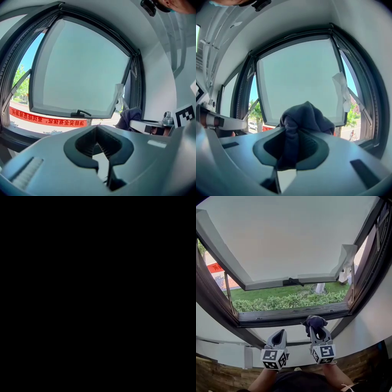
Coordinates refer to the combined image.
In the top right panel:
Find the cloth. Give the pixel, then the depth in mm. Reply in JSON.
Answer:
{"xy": [302, 117], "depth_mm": 89}

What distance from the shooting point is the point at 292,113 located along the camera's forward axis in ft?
0.30

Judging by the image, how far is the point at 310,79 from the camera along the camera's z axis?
431 mm

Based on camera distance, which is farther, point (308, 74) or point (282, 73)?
point (282, 73)

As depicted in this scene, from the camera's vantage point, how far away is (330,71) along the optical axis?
376mm

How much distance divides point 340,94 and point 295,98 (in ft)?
1.14

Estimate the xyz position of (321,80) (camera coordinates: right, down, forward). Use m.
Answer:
(0.208, -0.133, 0.407)

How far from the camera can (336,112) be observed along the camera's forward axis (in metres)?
0.39

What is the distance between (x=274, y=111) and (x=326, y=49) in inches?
29.06

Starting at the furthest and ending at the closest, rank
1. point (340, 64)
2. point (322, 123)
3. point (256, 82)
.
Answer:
point (256, 82) → point (340, 64) → point (322, 123)

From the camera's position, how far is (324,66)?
0.39m

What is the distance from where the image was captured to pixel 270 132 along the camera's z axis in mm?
72

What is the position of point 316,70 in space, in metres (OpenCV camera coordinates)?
(0.174, -0.213, 0.410)

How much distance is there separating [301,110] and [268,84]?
55.1 centimetres

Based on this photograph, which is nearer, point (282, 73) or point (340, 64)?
point (340, 64)

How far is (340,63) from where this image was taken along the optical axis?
0.32 meters

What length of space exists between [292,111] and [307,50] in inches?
21.56

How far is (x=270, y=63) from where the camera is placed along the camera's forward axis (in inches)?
20.25
